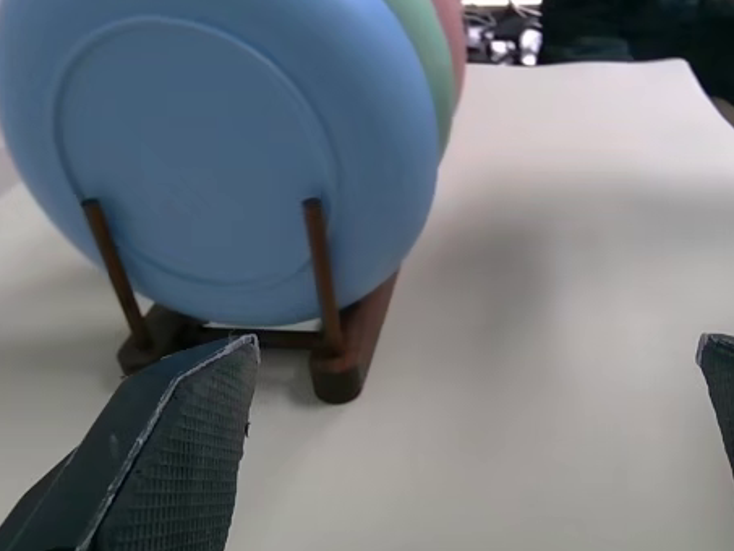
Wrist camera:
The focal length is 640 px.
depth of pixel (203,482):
3.1 inches
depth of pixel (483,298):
13.7 inches
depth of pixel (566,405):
10.8 inches
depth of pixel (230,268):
11.3 inches
